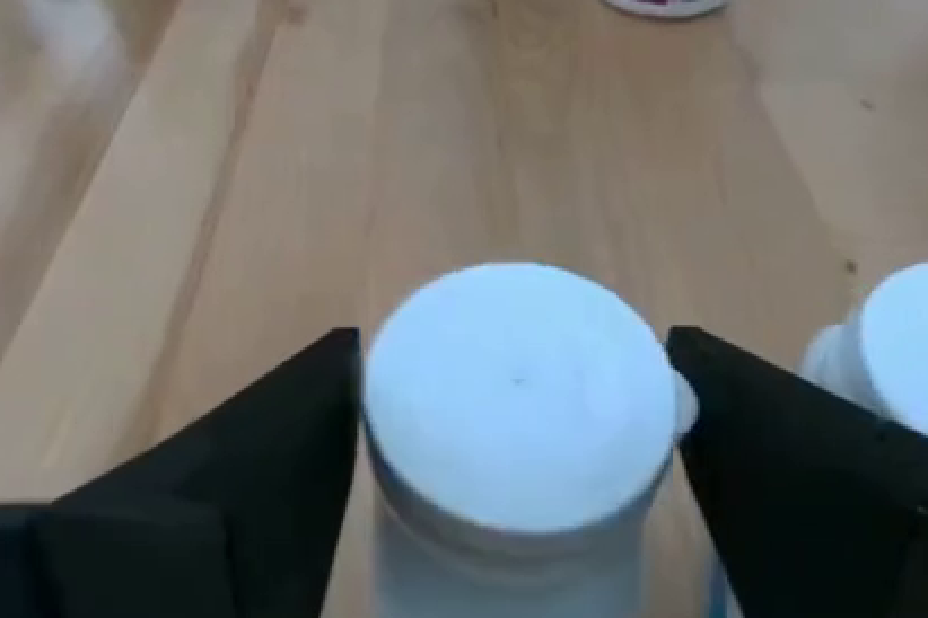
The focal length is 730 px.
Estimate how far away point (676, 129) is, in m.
0.258
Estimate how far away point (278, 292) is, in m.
0.208
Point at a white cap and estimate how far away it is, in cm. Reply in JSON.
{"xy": [524, 391], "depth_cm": 8.3}
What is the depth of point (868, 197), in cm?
23.2
